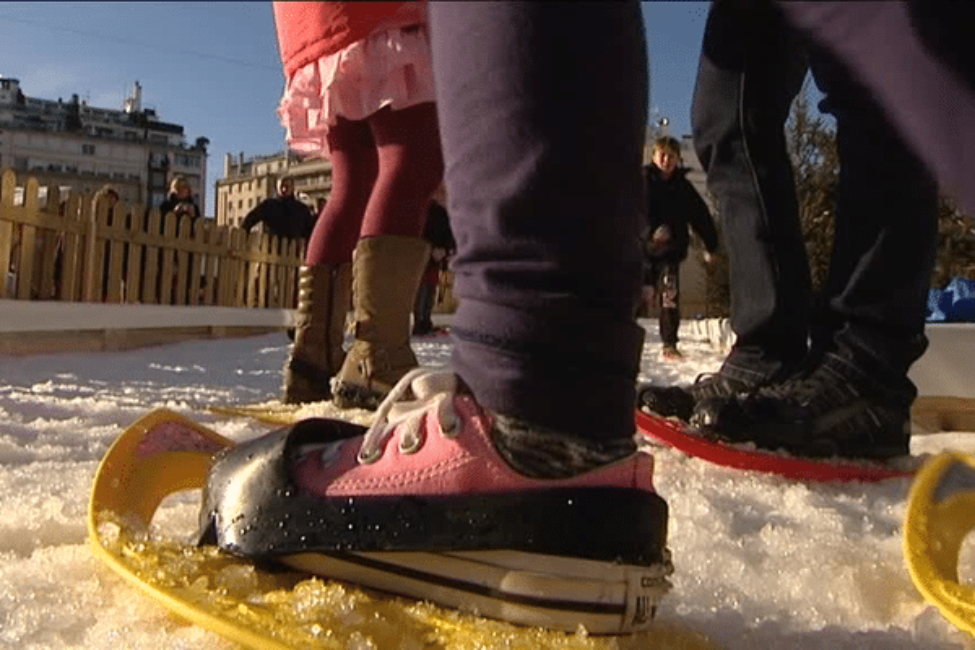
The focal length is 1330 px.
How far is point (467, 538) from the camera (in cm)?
72.7
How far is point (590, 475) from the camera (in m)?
0.742
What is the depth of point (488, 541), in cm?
72.3
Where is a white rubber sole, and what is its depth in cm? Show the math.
Pixel: (509, 584)
Edges: (281, 561), (658, 600)
Size in pixels = sqrt((658 - 281)**2 + (600 - 561)**2) = 379 px
True size ~ 20.7 cm
Depth = focal length * true size / size in pixels = 1330 * 20.7 / 379 = 72.6 cm
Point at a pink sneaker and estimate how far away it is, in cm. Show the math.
Pixel: (447, 515)
Edges: (213, 470), (668, 558)
Size in pixels = sqrt((668 - 213)**2 + (558 - 470)**2) = 463 px
True size ~ 26.0 cm
Depth = focal length * true size / size in pixels = 1330 * 26.0 / 463 = 74.7 cm
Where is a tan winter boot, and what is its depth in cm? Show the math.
Pixel: (381, 319)
Edges: (361, 407), (398, 236)
Size in pixels = sqrt((398 - 361)**2 + (407 - 236)**2) = 175 px
True size ~ 21.9 cm
Depth = focal length * true size / size in pixels = 1330 * 21.9 / 175 = 166.4 cm
